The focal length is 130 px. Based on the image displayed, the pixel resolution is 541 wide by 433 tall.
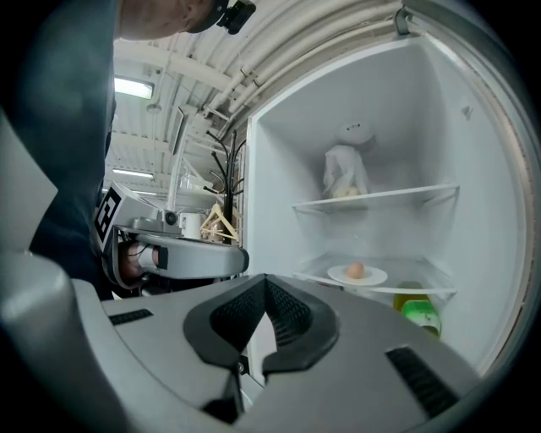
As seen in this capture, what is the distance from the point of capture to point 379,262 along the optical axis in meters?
0.397

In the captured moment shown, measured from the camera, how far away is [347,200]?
0.887ft

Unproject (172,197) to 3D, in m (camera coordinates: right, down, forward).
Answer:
(-0.725, -0.123, 0.801)

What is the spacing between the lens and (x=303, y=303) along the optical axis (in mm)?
65

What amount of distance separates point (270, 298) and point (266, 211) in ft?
0.739

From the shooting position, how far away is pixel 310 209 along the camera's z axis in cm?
46.1

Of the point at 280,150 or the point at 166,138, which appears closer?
the point at 280,150

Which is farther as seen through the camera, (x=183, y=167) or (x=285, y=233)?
(x=183, y=167)

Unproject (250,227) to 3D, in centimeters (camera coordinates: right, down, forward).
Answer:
(-4.4, 2.9, 28.0)

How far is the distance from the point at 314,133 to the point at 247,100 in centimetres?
154.5

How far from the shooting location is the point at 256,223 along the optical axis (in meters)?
0.283

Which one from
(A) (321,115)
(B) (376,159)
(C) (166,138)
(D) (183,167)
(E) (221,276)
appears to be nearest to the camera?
(E) (221,276)

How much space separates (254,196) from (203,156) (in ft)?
4.656

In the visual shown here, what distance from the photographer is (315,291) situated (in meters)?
0.076

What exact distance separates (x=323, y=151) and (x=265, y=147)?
0.228m

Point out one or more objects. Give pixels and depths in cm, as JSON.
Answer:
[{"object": "pale bag", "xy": [345, 173], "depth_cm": 35.8}]

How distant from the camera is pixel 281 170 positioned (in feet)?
1.176

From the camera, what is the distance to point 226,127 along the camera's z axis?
166.5cm
